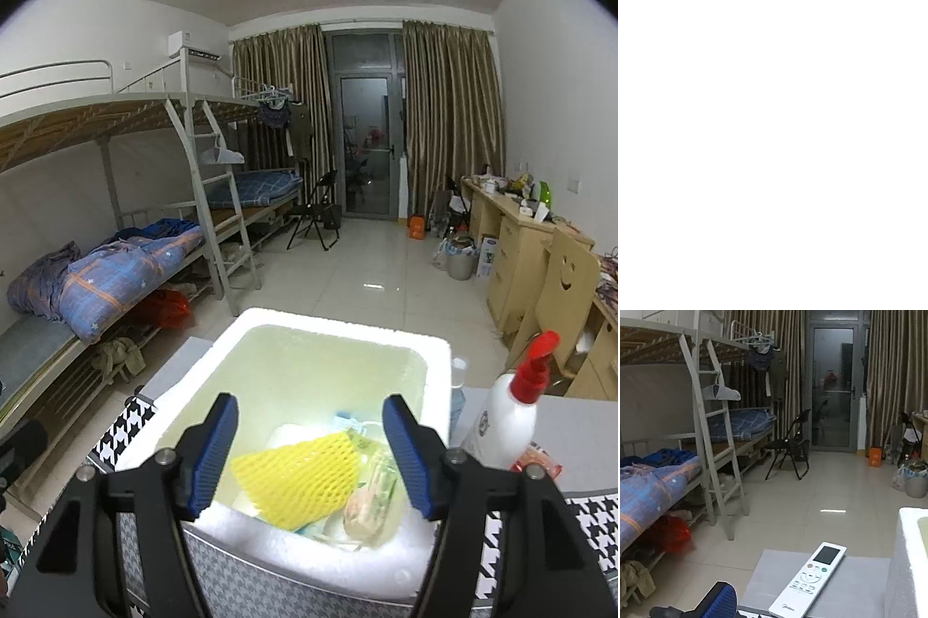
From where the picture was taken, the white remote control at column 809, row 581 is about 0.4 metres away.
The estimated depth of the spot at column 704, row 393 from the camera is 1.9 metres.
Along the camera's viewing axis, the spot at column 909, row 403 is 3.2 metres out.
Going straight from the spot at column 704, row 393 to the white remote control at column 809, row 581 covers 1.8 metres.
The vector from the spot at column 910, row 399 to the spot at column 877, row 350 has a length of 0.9 metres.
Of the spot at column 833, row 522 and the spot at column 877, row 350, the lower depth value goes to the spot at column 833, row 522.
